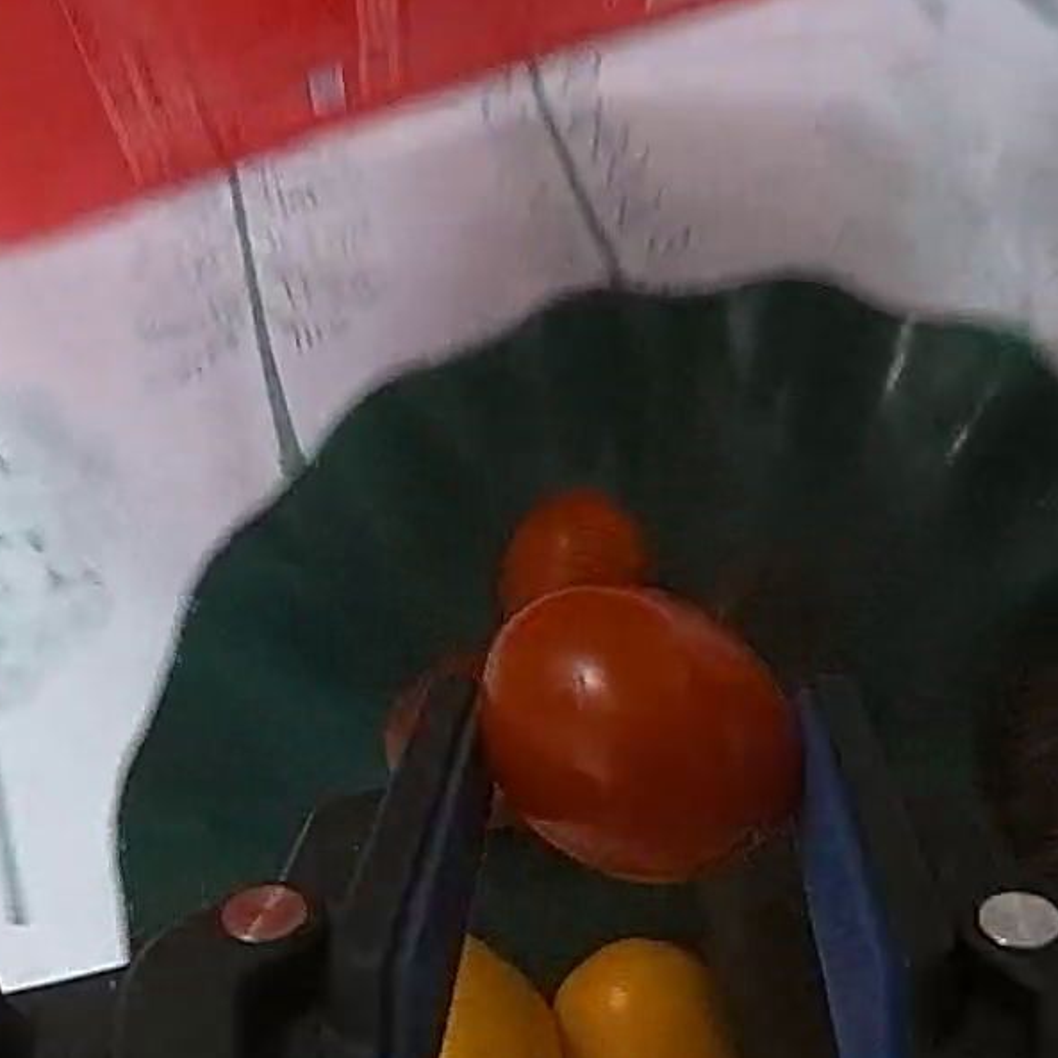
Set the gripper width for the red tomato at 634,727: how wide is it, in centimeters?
It measures about 2.8 centimeters.
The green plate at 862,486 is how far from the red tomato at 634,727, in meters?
I'd say 0.139 meters.
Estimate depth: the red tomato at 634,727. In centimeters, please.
Roughly 9.7 centimeters.
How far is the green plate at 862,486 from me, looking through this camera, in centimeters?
Depth: 22.6 centimeters.
